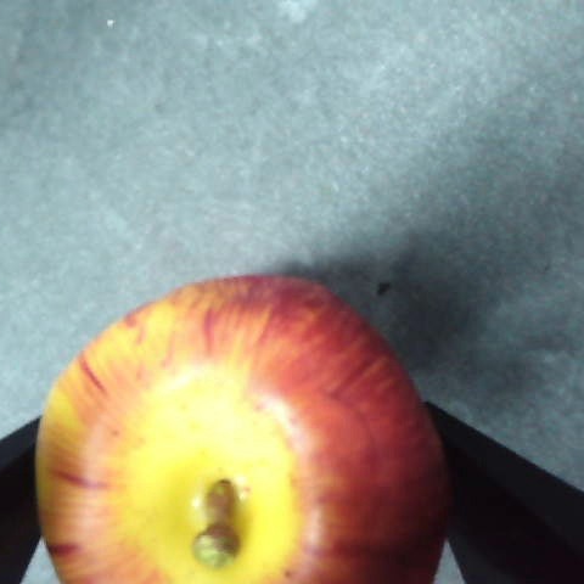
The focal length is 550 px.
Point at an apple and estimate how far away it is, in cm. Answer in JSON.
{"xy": [240, 434], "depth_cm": 7.8}
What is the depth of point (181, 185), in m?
0.145
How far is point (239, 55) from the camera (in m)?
0.144
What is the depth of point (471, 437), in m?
0.102
